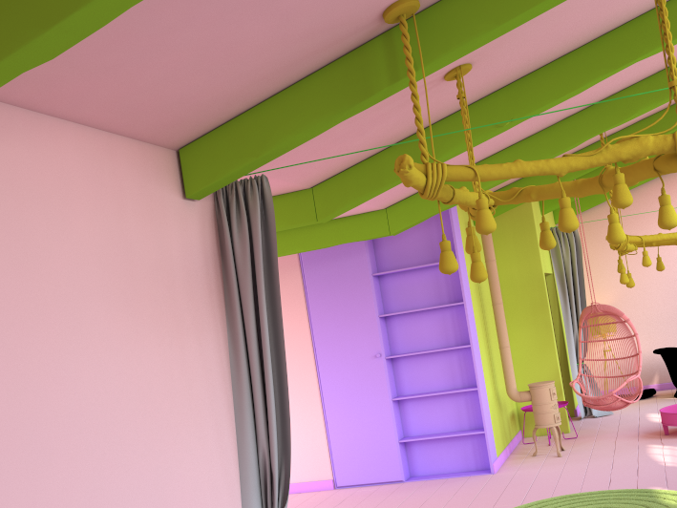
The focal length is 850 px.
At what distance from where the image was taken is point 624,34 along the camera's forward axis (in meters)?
5.94

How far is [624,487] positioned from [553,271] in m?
5.32

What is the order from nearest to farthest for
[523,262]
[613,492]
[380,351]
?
1. [613,492]
2. [380,351]
3. [523,262]

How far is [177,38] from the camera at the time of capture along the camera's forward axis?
3622 millimetres

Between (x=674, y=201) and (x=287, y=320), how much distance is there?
7.21 m

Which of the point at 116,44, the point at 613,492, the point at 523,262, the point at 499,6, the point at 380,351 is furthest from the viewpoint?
the point at 523,262

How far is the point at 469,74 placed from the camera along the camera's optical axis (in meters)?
5.64

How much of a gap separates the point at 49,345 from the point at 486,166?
215 centimetres

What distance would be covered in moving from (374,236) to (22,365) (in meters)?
5.56

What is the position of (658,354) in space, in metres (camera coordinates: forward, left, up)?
(13.50, -5.18, -1.63)

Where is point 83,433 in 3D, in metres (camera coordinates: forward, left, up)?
(3.62, 1.09, -0.77)

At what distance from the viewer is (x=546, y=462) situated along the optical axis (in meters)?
9.12

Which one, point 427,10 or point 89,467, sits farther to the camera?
point 427,10

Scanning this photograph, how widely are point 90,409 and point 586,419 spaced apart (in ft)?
30.7

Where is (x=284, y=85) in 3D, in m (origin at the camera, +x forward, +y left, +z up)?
(4.55, 0.29, 0.89)

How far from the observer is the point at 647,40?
589cm

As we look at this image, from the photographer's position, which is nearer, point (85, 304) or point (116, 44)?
point (116, 44)

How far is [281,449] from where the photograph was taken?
16.3 feet

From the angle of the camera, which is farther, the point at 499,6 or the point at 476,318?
the point at 476,318

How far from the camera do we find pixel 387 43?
14.5 ft

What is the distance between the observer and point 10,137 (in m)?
3.55

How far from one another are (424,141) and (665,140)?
1.14m

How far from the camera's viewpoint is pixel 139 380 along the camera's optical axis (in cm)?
408
